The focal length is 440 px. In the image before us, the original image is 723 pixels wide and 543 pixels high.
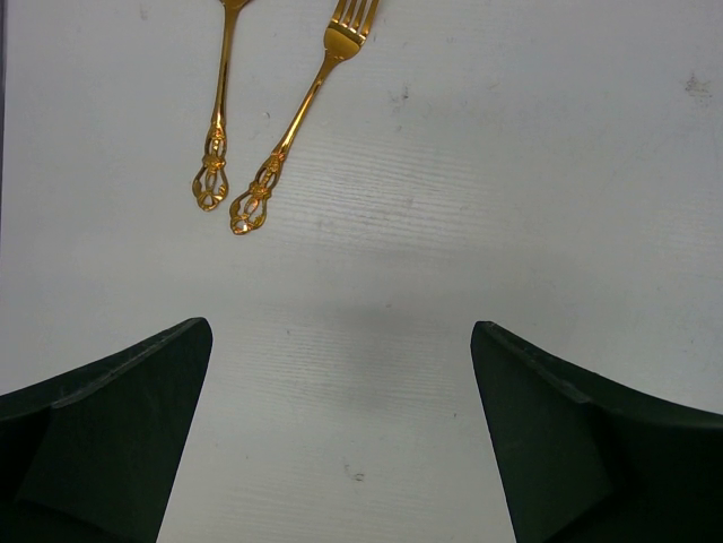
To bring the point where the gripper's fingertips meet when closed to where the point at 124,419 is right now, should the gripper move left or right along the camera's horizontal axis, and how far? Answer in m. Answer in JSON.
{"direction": "left", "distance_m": 0.045}

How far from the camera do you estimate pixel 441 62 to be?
296mm

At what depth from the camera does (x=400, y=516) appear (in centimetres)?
32.4

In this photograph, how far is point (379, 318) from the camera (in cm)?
31.3

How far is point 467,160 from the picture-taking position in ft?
0.984

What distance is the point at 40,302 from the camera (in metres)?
0.326

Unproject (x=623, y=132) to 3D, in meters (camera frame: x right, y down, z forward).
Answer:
(0.178, -0.097, 0.293)

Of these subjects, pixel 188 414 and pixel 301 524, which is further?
pixel 301 524

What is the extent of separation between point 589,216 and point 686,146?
0.077 m

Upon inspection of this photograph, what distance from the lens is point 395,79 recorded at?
0.978 feet

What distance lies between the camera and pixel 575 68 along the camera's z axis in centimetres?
29.1

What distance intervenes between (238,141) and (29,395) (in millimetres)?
255

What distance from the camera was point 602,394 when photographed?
0.271 ft

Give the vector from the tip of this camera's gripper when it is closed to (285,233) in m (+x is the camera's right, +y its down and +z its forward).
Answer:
(-0.045, -0.049, 0.162)

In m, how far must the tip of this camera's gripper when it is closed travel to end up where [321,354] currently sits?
0.173

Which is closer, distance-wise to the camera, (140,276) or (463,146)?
(463,146)

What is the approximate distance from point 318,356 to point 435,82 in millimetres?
206

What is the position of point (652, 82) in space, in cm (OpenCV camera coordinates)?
(19.5, -13.0, 28.9)

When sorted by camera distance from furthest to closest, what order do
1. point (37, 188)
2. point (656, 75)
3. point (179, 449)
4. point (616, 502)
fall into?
point (37, 188), point (656, 75), point (179, 449), point (616, 502)

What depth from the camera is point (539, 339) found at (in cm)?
30.8

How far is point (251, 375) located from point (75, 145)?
8.21 inches

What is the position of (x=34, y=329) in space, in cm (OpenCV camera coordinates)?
(-24.3, 3.8, 32.8)

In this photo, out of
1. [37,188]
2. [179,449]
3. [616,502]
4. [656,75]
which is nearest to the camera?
[616,502]

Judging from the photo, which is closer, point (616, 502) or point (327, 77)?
point (616, 502)

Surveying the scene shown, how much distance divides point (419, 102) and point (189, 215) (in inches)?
7.05

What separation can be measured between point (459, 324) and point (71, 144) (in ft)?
1.002

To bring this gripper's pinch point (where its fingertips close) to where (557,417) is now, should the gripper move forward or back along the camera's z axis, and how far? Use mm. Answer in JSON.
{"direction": "back", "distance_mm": 63}
